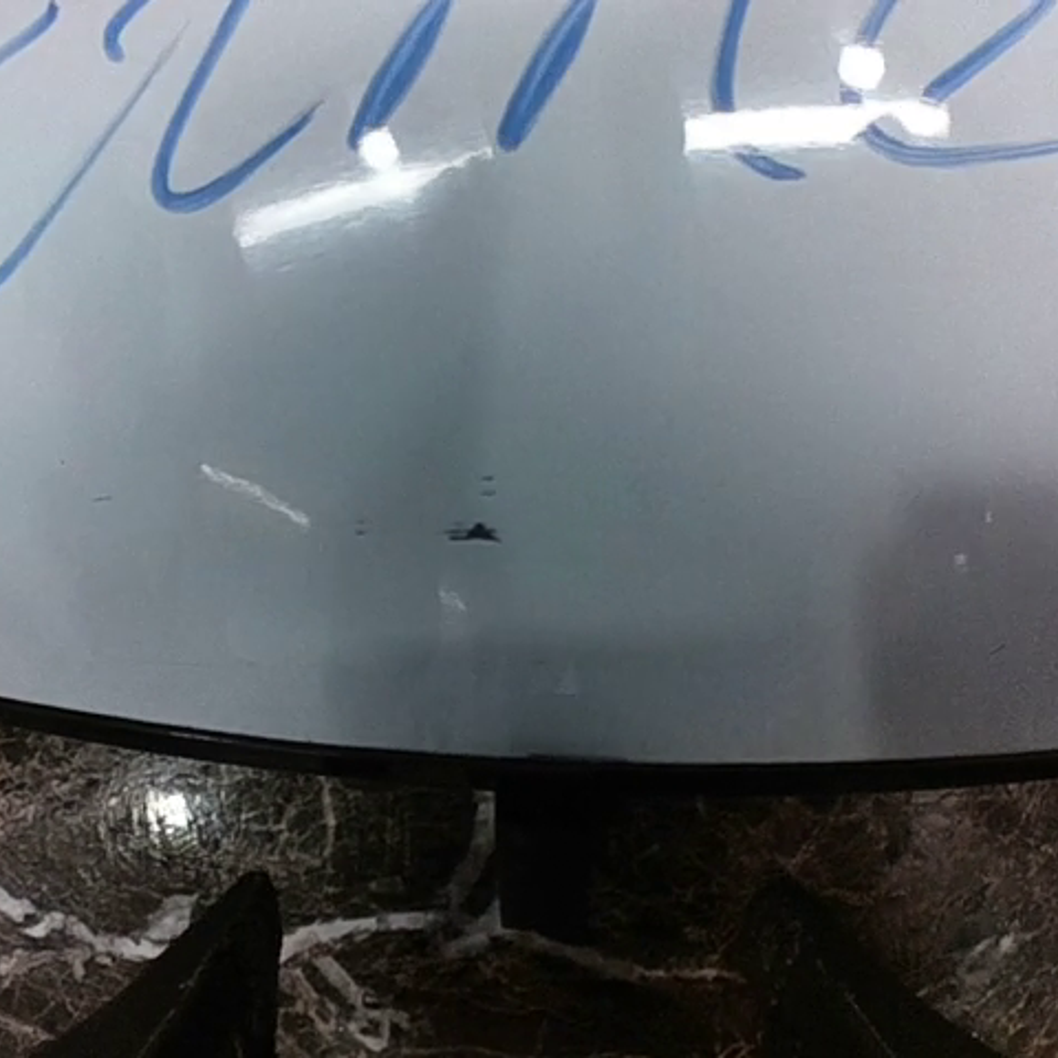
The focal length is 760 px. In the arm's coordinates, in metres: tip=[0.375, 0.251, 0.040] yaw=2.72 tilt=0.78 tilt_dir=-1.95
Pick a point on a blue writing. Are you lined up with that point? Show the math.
Blue writing: pixel (554, 56)
Going straight down, the gripper lands at: (521, 888)
Gap right in the image ≈ 0.008 m
Gap up in the image ≈ 0.078 m
Image right, in the arm's axes = (cos(yaw), sin(yaw)) = (cos(2.72), sin(2.72)) = (-0.912, 0.409)
Image up, in the arm's axes = (-sin(yaw), cos(yaw)) = (-0.409, -0.912)
Move = gap right × image right + gap up × image up = 0.008 × (-0.912, 0.409) + 0.078 × (-0.409, -0.912) = (-0.039, -0.068) m
Goal = tip + move = (0.375, 0.251) + (-0.039, -0.068) = (0.336, 0.183) m
Length of the move = √((-0.039)² + (-0.068)²) = 0.078 m
Lined up (within 0.02 m)? 0.078 ≥ 0.02, so no
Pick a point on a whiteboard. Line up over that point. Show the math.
Whiteboard: pixel (627, 380)
Going straight down, the gripper lands at: (521, 888)
Gap right in the image ≈ 0.013 m
Gap up in the image ≈ 0.056 m
Image right, in the arm's axes = (cos(yaw), sin(yaw)) = (cos(2.72), sin(2.72)) = (-0.912, 0.409)
Image up, in the arm's axes = (-sin(yaw), cos(yaw)) = (-0.409, -0.912)
Move = gap right × image right + gap up × image up = 0.013 × (-0.912, 0.409) + 0.056 × (-0.409, -0.912) = (-0.035, -0.046) m
Goal = tip + move = (0.375, 0.251) + (-0.035, -0.046) = (0.340, 0.205) m
Length of the move = √((-0.035)² + (-0.046)²) = 0.058 m
Lined up before the move (within 0.02 m)? 0.058 ≥ 0.02, so no
